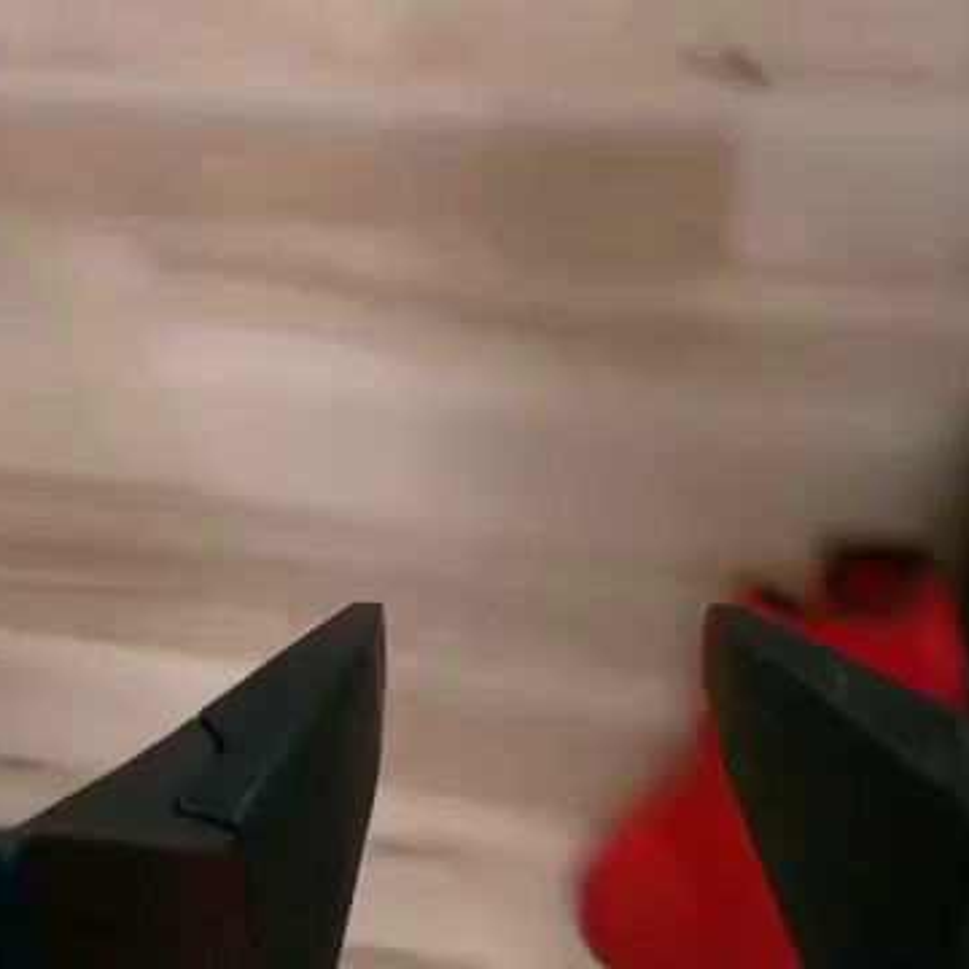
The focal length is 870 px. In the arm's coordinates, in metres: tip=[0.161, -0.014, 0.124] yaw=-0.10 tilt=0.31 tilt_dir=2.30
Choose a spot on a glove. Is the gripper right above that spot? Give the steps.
Glove: pixel (711, 854)
Where the gripper would land: (630, 477)
Offset right in the picture ≈ 0.025 m
Offset up in the picture ≈ -0.087 m
Picture right, in the arm's axes = (cos(yaw), sin(yaw)) = (cos(-0.10), sin(-0.10)) = (0.995, -0.100)
Picture up, in the arm's axes = (-sin(yaw), cos(yaw)) = (0.100, 0.995)
Move = offset right · picture right + offset up · picture up = 0.025 · (0.995, -0.100) + (-0.087) · (0.100, 0.995) = (0.016, -0.089) m
Goal = tip + move = (0.161, -0.014) + (0.016, -0.089) = (0.177, -0.103) m
Distance to move = √(0.016² + (-0.089)²) = 0.090 m
Lined up (within 0.02 m)? 0.090 ≥ 0.02, so no
